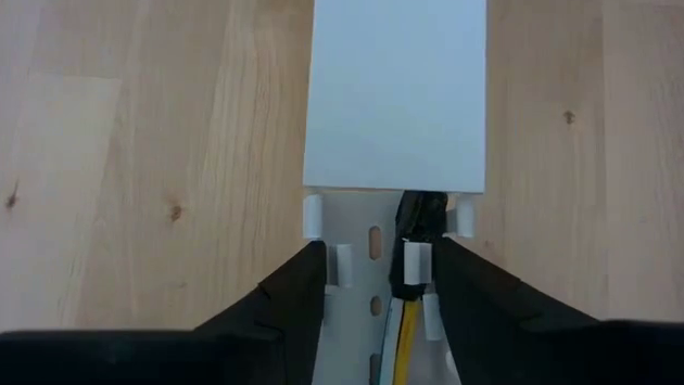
How far does point (308, 334) lie from the point of view of this shot?
1: 74 mm 2: 48 mm
1: 74 mm
What distance is point (162, 283) from the camera at?
1: 212 mm 2: 140 mm
2: 140 mm
From this vantage point, how far off is the slotted channel @ (372, 241)?
1: 113 mm 2: 79 mm
1: 113 mm
Check: the white cover @ (395, 94) nearer than 200 mm to camera?
1: No 2: Yes
2: Yes
Find the distance between the white cover @ (395, 94) and the slotted channel @ (372, 241).
1: 84 mm 2: 153 mm 3: 46 mm
3: 46 mm
